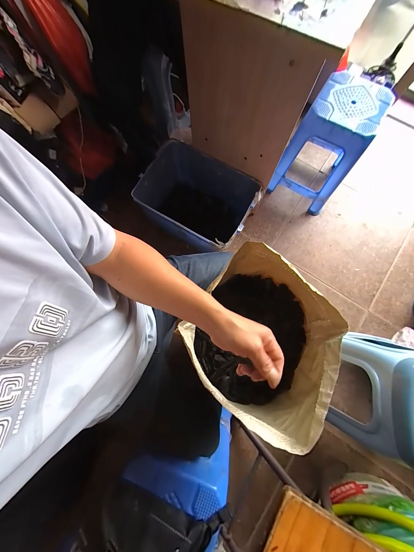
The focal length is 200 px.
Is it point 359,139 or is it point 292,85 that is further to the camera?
point 359,139

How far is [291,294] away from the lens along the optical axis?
22.10 inches

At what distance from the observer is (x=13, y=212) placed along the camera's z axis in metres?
0.17

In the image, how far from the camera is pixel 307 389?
438 millimetres

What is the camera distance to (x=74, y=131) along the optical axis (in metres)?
0.82

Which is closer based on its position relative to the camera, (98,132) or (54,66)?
(54,66)

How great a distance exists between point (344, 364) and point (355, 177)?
1073 mm

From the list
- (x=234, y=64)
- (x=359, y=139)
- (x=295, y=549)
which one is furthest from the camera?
(x=359, y=139)

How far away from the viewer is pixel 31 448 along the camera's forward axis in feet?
0.64

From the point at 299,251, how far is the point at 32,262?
1.16 metres

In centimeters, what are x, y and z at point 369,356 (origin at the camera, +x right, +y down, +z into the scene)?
(53.0, 26.4, 64.2)

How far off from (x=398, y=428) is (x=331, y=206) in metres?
1.04

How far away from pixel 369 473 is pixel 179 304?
126.0cm

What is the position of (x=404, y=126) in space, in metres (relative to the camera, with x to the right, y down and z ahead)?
(1.313, -0.990, 1.302)

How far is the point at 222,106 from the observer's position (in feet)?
2.90

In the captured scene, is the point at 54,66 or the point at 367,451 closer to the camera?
the point at 54,66

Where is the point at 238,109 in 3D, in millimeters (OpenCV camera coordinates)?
(131, -687, 811)

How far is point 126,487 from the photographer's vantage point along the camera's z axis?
0.48m

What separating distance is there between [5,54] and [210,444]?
130.6cm

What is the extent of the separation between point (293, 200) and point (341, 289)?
0.58m

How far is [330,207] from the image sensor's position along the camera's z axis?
45.13 inches

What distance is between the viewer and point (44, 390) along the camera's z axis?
0.742 ft

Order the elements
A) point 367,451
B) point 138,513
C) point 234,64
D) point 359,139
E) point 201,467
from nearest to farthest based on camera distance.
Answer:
point 138,513
point 201,467
point 234,64
point 359,139
point 367,451
